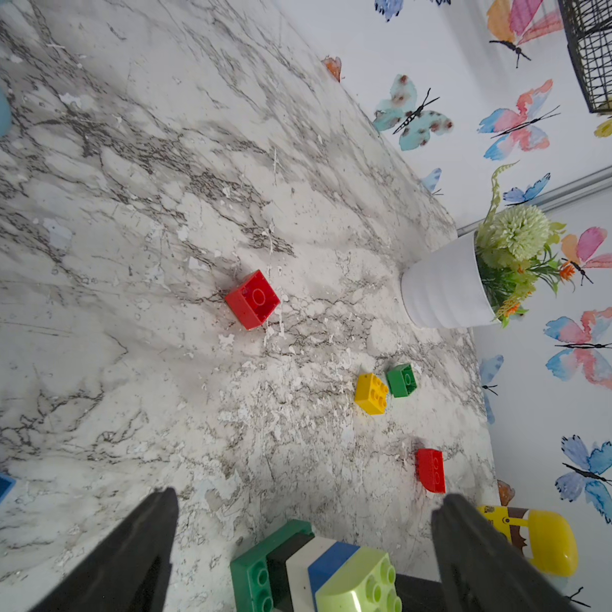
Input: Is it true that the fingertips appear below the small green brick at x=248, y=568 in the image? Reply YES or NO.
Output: NO.
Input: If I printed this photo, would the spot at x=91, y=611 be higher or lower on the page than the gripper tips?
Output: The spot at x=91, y=611 is lower in the photo.
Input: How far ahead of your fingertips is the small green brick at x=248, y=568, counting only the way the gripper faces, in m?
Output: The small green brick at x=248, y=568: 0.063 m.
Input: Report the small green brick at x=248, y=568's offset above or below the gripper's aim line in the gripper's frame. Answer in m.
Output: It's 0.146 m down in the gripper's frame.
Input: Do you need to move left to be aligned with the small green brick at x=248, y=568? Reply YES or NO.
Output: YES.
